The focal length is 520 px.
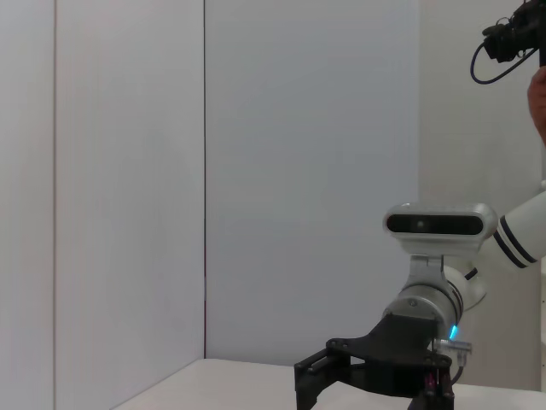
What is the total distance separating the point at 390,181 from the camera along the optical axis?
2.918ft

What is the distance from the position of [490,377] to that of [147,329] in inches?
50.70

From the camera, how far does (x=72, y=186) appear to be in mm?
629

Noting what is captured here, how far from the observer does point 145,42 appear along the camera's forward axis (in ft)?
2.569

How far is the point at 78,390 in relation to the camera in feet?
2.116

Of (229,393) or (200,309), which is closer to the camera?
(229,393)

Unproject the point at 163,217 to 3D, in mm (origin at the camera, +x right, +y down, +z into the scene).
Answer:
(-167, 16, 835)

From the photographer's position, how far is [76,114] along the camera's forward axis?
63.7 cm

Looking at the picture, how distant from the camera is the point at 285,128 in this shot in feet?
3.081

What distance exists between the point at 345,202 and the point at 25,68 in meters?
0.546

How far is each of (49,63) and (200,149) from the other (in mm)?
394

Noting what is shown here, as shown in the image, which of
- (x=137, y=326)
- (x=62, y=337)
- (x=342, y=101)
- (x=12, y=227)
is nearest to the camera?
(x=12, y=227)

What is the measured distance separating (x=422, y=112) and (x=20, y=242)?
1.410 metres

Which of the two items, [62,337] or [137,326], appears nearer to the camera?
[62,337]

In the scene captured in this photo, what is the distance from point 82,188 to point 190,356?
1.356 ft

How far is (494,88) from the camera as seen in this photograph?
1632 mm

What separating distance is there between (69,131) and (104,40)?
144 millimetres

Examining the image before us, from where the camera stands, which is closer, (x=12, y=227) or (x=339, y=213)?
(x=12, y=227)

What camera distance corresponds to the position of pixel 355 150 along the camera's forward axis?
2.969 feet

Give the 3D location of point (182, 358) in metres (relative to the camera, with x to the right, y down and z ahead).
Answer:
(-0.146, 0.259, 0.897)

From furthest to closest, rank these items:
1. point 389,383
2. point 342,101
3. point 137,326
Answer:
point 342,101 → point 137,326 → point 389,383

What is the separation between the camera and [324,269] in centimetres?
91.8

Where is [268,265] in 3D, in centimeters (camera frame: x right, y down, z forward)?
(0.2, 10.6, 94.8)
